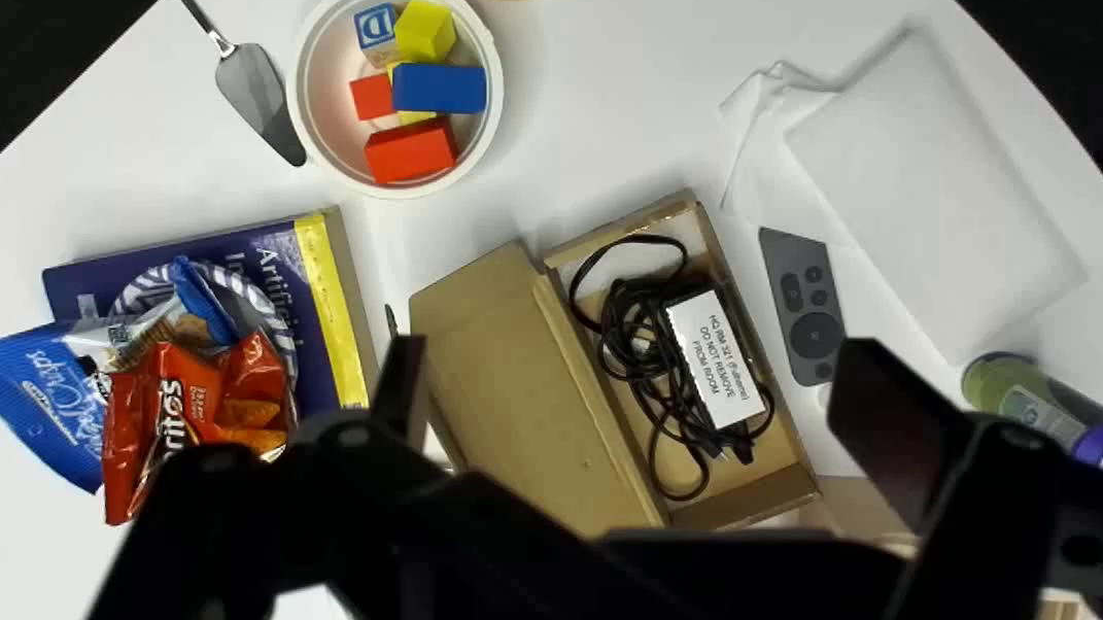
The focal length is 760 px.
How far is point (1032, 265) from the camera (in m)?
0.577
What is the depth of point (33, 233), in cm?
65.8
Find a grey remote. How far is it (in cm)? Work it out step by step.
Position in the image: (795, 256)
Edge pixels: (791, 234), (824, 381)
Size in the image = sqrt((824 - 791)**2 + (381 - 234)**2) = 151 px
Actual size ~ 12.4 cm
Distance from the camera = focal length * actual size / size in the image = 760 * 12.4 / 151 = 62.4 cm
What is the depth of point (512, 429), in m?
0.596
